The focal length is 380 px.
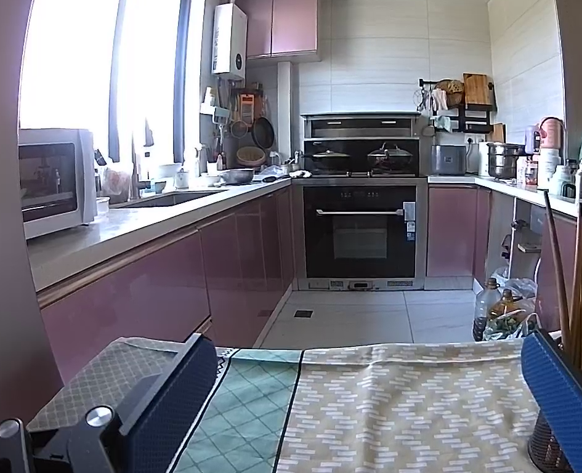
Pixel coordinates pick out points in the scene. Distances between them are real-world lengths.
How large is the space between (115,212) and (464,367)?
1142mm

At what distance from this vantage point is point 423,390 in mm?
347

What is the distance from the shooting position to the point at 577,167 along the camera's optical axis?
1227mm

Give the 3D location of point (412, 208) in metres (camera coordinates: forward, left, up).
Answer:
(2.367, -0.781, 0.182)

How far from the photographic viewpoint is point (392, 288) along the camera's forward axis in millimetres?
2535

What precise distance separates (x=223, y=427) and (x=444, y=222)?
2.32 meters

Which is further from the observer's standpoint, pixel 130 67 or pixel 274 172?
pixel 274 172

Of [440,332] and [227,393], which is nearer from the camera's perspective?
[227,393]

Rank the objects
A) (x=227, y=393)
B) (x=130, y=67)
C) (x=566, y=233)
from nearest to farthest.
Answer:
1. (x=227, y=393)
2. (x=566, y=233)
3. (x=130, y=67)

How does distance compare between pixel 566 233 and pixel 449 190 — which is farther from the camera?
pixel 449 190

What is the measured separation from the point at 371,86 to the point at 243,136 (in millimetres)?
1070

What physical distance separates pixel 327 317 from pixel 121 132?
1557 mm

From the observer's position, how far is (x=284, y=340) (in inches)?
77.12

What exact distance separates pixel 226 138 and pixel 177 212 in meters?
1.73

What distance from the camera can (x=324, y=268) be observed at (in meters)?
2.60

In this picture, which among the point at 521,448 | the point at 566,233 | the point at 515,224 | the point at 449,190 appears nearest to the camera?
the point at 521,448

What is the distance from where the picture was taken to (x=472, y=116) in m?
2.61

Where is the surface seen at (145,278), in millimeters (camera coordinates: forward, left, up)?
(907, 370, -105)

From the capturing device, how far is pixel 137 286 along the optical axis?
868 millimetres

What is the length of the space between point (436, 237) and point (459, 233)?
161 millimetres

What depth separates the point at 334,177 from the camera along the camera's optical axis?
7.986ft

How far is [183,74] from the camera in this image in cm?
232.0

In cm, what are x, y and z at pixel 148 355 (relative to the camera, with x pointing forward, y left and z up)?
(44.3, 18.7, -14.8)
